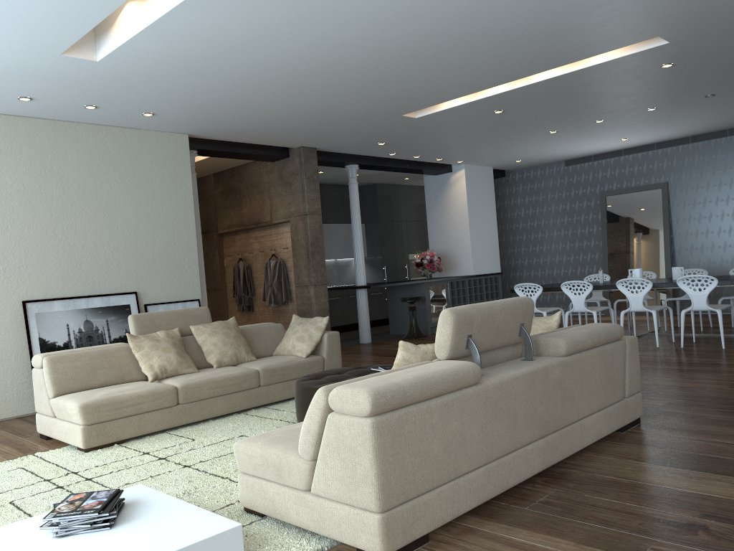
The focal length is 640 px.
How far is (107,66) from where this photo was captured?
205 inches

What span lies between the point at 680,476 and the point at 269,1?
3.74 metres

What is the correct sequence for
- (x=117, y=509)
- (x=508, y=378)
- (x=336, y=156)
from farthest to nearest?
1. (x=336, y=156)
2. (x=508, y=378)
3. (x=117, y=509)

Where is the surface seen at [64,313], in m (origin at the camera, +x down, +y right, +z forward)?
(0.39, -3.12, 6.57)

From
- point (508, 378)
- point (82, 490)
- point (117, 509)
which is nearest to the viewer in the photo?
point (117, 509)

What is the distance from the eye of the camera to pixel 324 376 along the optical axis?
505 cm

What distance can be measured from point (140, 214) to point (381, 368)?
3.79 m

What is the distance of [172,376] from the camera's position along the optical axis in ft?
17.8

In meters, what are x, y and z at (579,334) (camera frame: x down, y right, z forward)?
(0.35, 1.25, 3.74)

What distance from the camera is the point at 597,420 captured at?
3.77 meters

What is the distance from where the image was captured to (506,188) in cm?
1324

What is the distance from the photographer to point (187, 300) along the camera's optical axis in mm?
7595

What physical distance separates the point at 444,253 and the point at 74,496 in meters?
9.87

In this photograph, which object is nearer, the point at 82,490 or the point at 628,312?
the point at 82,490

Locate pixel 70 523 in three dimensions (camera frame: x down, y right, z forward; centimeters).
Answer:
(100, -120, 257)

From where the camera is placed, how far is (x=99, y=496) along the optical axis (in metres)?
2.81

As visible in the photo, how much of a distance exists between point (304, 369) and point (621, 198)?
793 centimetres

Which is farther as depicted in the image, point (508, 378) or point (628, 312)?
point (628, 312)

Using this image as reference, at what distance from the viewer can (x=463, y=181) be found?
1178 cm

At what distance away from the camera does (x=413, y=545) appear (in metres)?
2.61

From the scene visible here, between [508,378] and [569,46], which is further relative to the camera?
[569,46]

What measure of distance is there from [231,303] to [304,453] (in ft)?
26.9

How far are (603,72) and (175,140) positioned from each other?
4872 mm
